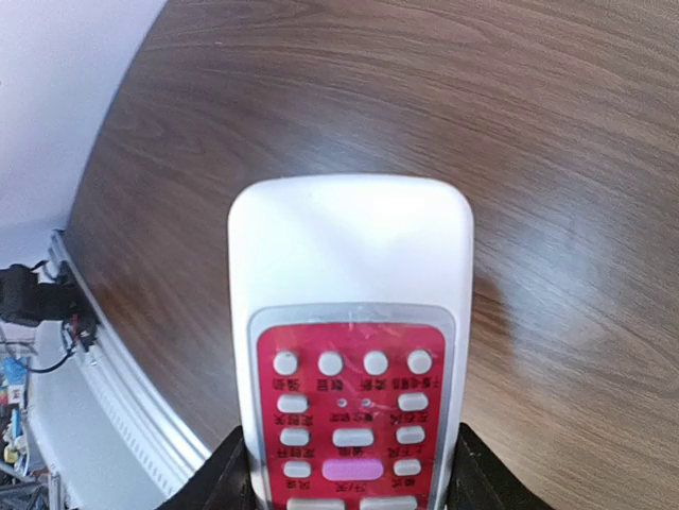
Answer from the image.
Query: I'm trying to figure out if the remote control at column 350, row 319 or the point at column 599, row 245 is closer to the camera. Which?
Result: The remote control at column 350, row 319 is closer.
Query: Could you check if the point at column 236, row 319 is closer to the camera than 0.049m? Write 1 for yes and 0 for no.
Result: 0
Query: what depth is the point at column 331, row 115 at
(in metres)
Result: Roughly 0.298m.
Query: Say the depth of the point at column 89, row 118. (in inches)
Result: It's 21.0in away.
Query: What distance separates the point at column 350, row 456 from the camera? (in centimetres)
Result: About 7.4cm from the camera.
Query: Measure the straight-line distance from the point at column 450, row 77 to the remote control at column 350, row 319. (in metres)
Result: It comes to 0.250m.
